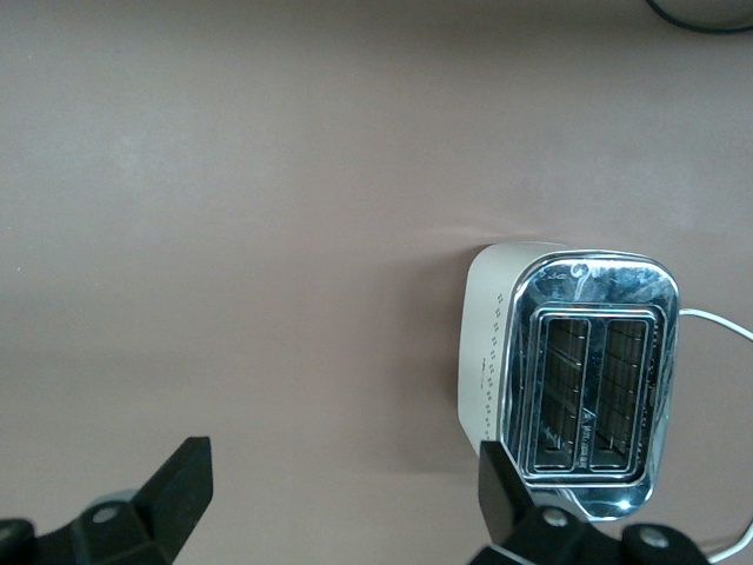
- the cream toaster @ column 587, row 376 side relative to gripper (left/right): right
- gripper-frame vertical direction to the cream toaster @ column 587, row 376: down
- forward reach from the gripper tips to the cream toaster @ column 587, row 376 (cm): 23.0
